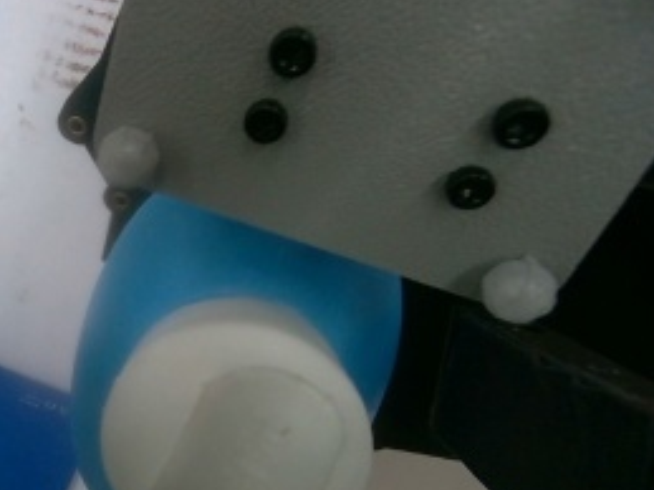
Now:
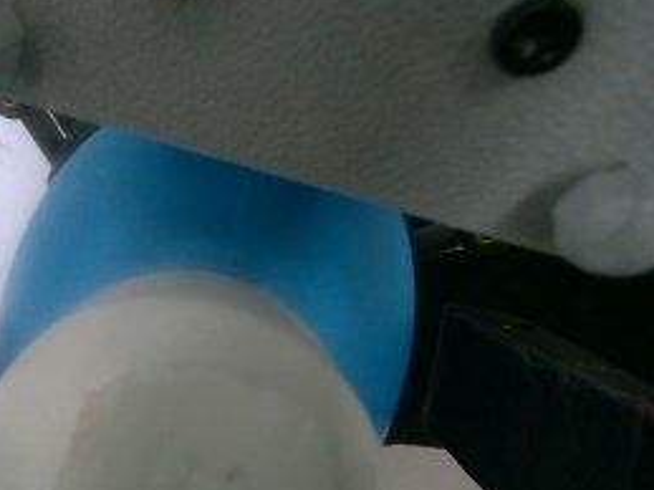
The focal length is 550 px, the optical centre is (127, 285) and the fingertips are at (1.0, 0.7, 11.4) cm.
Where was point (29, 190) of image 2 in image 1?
[49, 169]
